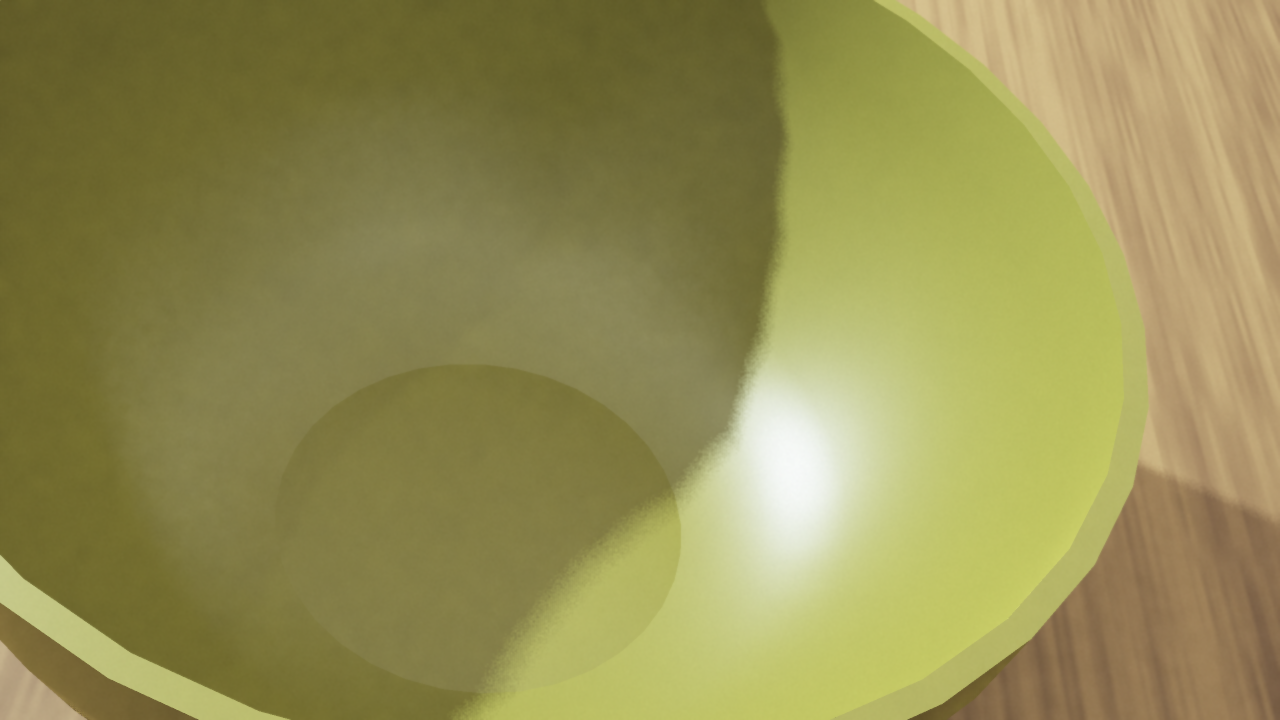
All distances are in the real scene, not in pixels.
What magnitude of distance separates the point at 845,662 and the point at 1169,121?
7.42 inches

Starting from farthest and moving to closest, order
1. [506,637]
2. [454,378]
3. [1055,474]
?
[454,378] → [506,637] → [1055,474]

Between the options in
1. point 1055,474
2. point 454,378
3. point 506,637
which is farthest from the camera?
point 454,378

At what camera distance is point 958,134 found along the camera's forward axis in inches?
8.83

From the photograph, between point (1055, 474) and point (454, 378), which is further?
point (454, 378)

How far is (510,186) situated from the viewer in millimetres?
256

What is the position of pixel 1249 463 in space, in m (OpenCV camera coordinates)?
(0.108, 0.018, 0.271)

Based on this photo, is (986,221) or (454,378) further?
(454,378)

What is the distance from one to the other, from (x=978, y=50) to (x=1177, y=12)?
0.202 feet

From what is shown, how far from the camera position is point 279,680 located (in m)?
0.203

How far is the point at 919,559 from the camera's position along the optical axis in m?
0.209

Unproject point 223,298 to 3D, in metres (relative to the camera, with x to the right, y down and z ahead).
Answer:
(-0.064, -0.009, 0.236)

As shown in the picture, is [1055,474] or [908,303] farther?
[908,303]

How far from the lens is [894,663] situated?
19.2 centimetres

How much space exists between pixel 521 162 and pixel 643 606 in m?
0.079

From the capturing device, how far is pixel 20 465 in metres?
0.193

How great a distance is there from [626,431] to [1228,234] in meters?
0.146

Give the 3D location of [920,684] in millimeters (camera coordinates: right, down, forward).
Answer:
(27, 31, 148)

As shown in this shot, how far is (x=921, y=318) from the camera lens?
0.755 ft

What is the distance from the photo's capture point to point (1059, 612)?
0.791 ft

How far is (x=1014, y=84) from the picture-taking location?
338mm

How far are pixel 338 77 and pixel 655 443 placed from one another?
7.7 centimetres
